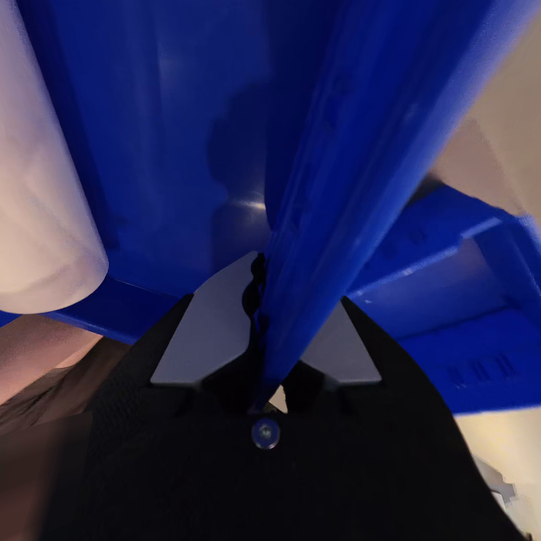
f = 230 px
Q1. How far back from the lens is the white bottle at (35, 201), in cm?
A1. 11.8 centimeters

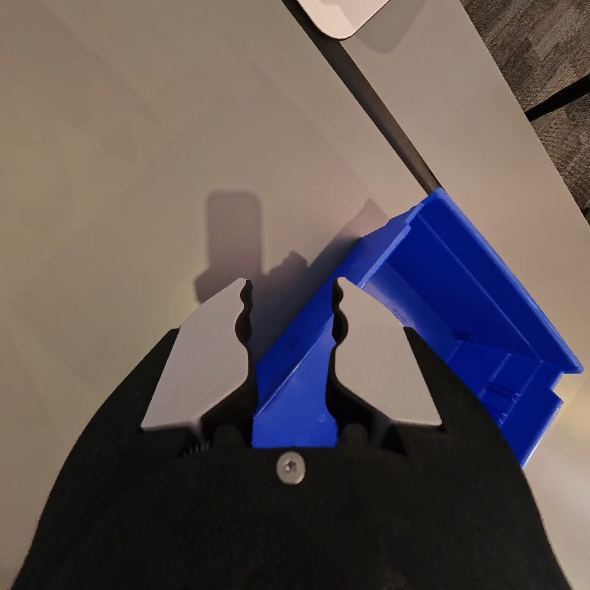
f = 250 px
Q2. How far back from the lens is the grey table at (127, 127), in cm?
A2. 20.6 centimeters

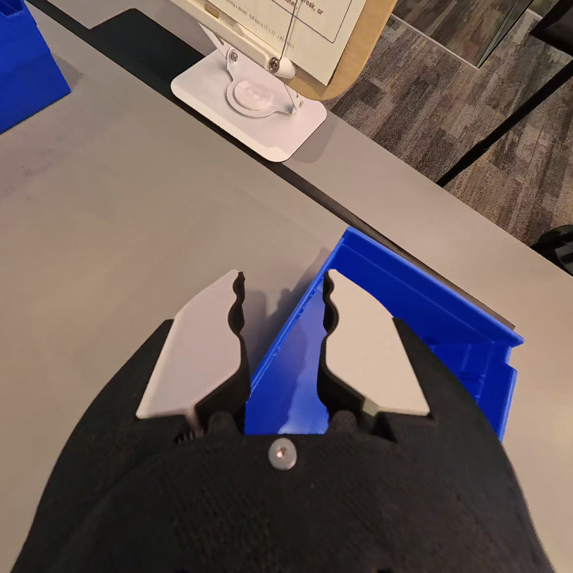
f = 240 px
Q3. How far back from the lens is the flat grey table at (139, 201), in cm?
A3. 32.4 centimeters

